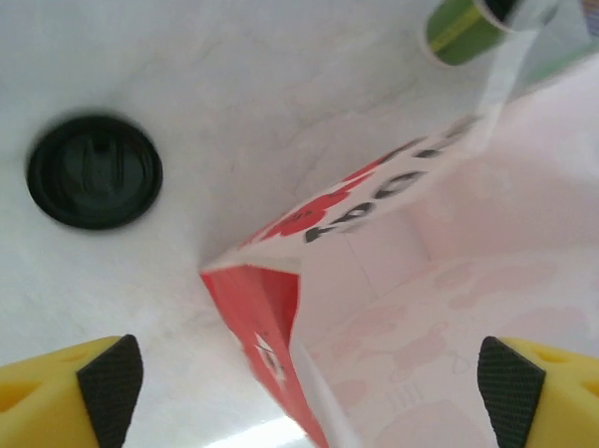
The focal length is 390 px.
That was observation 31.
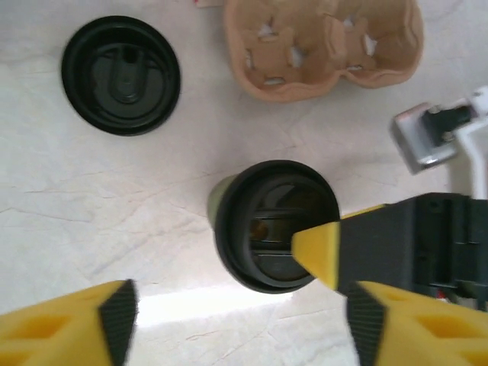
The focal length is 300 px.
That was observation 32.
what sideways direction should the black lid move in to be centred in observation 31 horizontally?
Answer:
Right.
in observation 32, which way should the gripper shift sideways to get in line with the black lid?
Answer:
Left.
